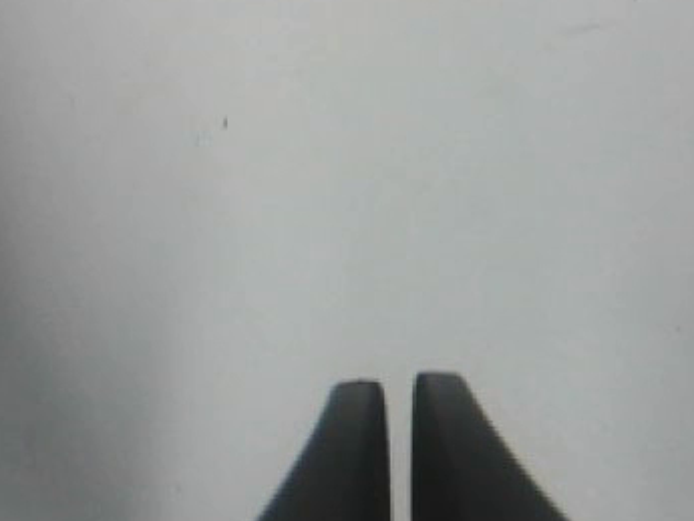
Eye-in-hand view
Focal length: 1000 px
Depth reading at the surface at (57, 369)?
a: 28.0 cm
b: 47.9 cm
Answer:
a: 28.0 cm
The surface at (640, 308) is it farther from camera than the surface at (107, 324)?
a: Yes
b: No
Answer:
b: No
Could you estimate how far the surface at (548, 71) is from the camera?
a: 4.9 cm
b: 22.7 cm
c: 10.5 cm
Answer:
b: 22.7 cm
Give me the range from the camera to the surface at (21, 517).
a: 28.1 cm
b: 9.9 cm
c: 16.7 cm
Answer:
a: 28.1 cm
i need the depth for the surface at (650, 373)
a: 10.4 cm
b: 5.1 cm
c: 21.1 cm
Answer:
c: 21.1 cm
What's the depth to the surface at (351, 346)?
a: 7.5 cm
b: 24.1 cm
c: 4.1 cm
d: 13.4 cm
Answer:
b: 24.1 cm
